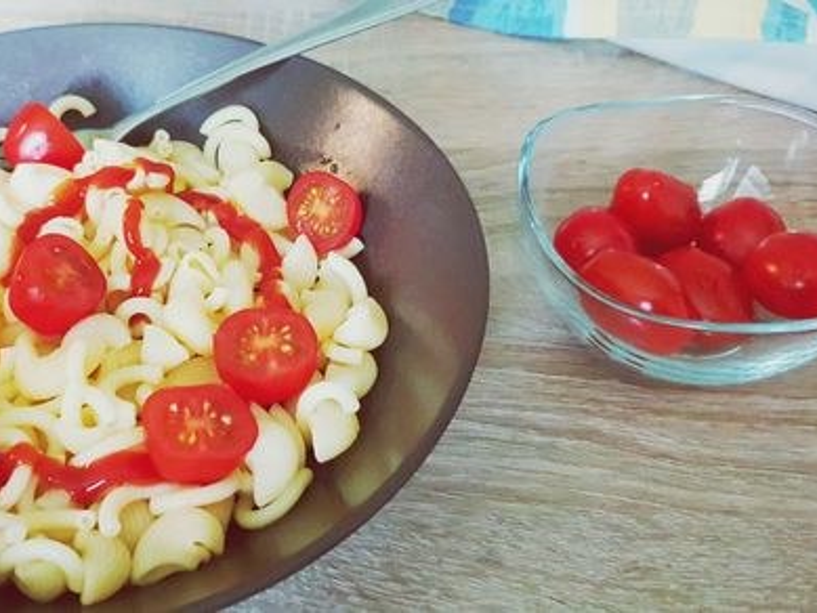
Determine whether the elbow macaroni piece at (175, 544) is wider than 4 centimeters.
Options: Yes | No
No
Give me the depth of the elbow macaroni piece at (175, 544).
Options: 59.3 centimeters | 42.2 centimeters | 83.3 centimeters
42.2 centimeters
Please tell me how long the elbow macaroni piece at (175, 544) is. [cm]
2.3 centimeters.
